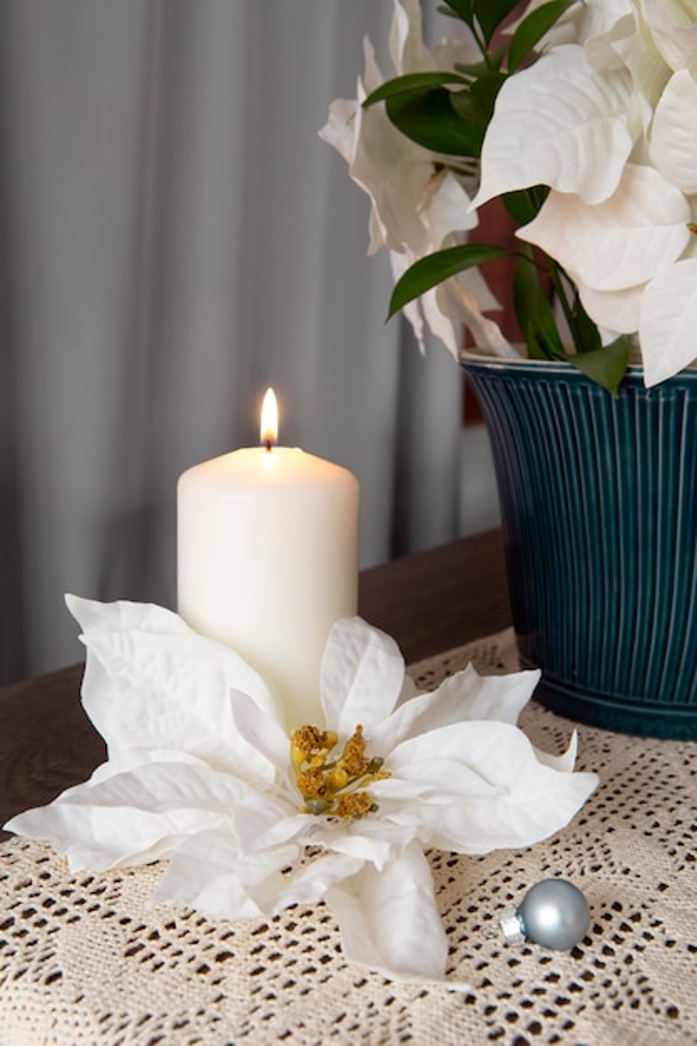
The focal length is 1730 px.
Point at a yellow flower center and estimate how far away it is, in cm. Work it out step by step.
Pixel: (335, 774)
Edges: (293, 731), (373, 812)
Span in the image = sqrt((373 - 293)^2 + (812 - 731)^2) = 114 px
True span ≈ 4.1 cm
Distance from the camera = focal length * true span / span in the image = 1730 * 4.1 / 114 = 62.2 cm
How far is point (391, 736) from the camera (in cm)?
64.6
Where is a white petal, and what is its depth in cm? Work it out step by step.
Pixel: (483, 787)
Edges: (378, 782), (584, 801)
Span in the image = sqrt((584 - 378)^2 + (801 - 782)^2) = 207 px
True span ≈ 7.3 cm
Distance from the camera = focal length * true span / span in the image = 1730 * 7.3 / 207 = 61.0 cm
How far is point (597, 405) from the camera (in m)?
0.715
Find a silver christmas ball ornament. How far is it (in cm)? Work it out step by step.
Pixel: (549, 916)
Edges: (502, 928), (589, 906)
Span in the image = sqrt((589 - 502)^2 + (928 - 906)^2) = 90 px
True span ≈ 3.0 cm
Distance from the camera = focal length * true span / span in the image = 1730 * 3.0 / 90 = 57.7 cm
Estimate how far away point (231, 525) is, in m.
0.647
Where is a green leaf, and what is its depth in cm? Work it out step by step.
Pixel: (440, 271)
Edges: (390, 299), (507, 248)
Span in the image = sqrt((507 - 390)^2 + (299 - 248)^2) = 128 px
True span ≈ 5.3 cm
Distance from the camera = focal length * true span / span in the image = 1730 * 5.3 / 128 = 71.6 cm
